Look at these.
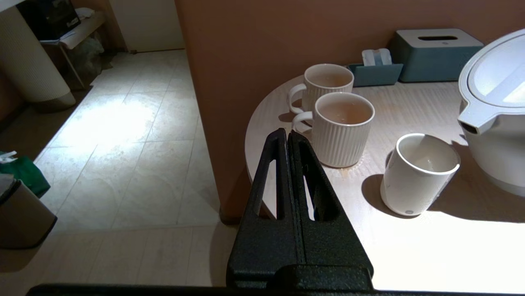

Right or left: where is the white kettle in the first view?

right

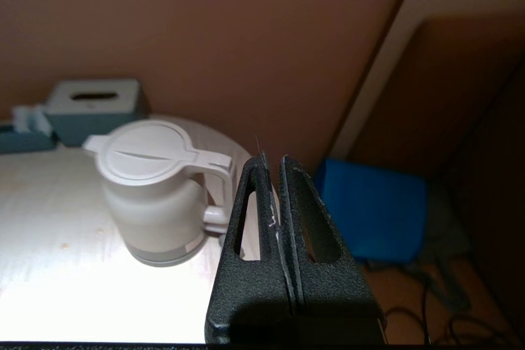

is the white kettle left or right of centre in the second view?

left

